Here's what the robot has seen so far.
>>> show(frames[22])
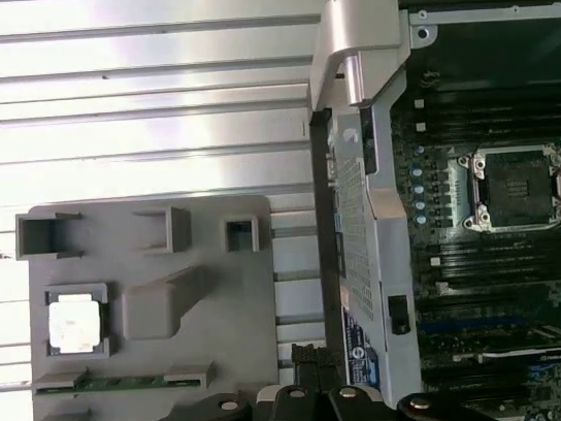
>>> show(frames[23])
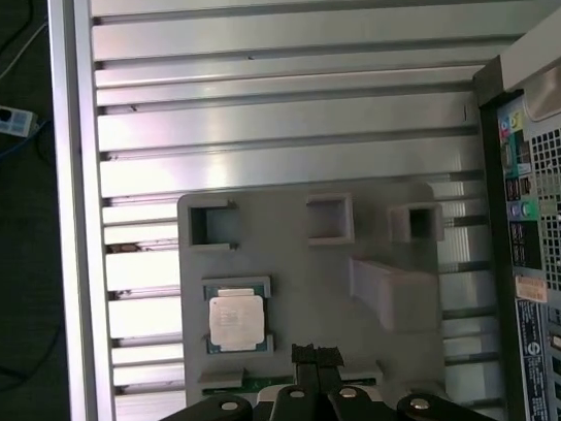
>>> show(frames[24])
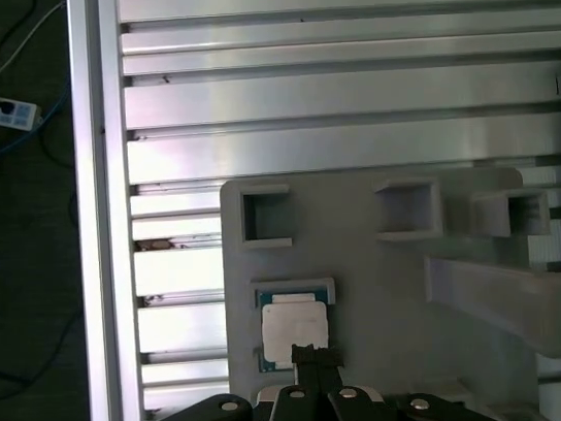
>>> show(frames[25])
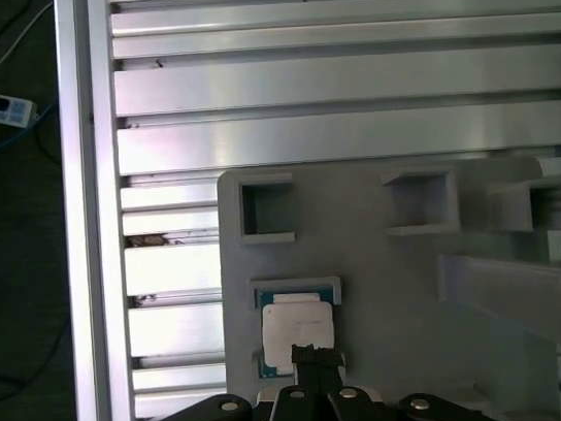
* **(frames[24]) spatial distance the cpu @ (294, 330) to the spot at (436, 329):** 102 millimetres.
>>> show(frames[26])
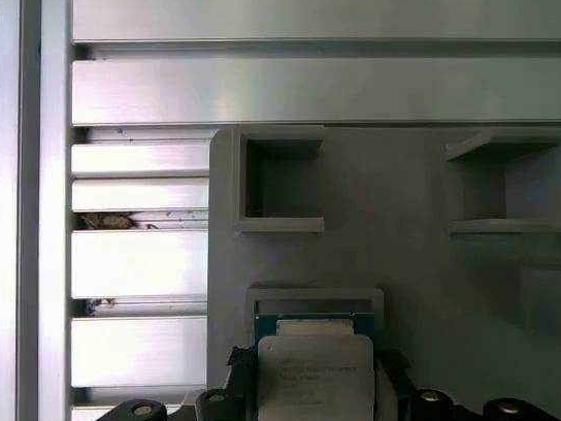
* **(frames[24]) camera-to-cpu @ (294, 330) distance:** 269 millimetres.
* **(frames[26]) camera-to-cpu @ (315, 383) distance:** 143 millimetres.
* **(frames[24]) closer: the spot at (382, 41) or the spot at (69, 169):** The spot at (382, 41).
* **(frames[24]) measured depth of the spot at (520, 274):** 168 millimetres.
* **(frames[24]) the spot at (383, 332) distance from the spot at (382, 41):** 211 millimetres.
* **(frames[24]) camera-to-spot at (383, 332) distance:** 284 millimetres.
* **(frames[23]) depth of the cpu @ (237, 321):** 326 millimetres.
